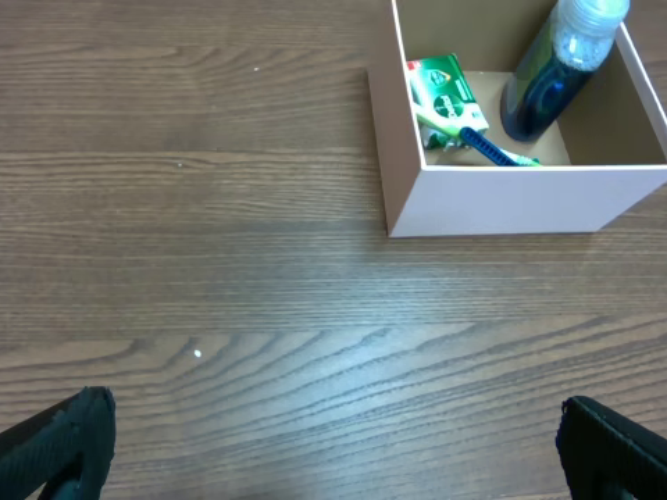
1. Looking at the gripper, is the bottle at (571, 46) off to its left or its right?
Right.
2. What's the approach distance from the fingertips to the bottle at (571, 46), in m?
That'd be 0.299 metres.
